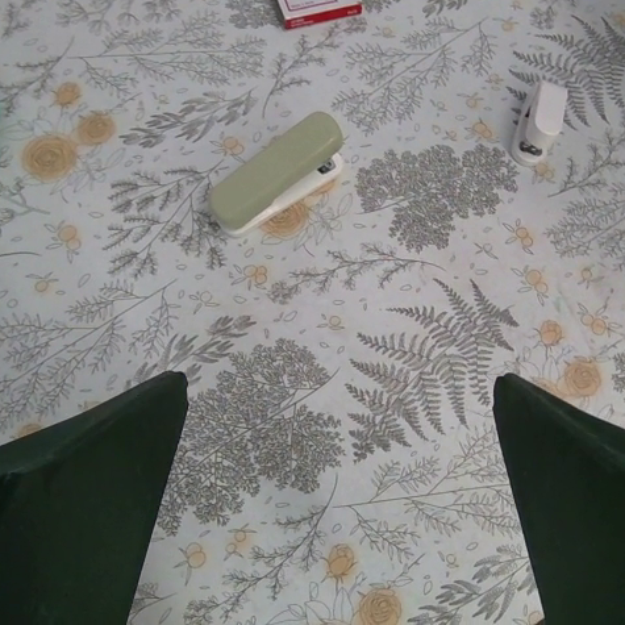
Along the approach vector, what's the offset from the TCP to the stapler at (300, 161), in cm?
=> 22.1
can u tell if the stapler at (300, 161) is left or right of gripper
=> left
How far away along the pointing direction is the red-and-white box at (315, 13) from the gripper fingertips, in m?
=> 0.383
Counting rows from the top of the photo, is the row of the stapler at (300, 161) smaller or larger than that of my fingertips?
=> smaller
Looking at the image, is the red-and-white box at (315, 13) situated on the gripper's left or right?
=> left
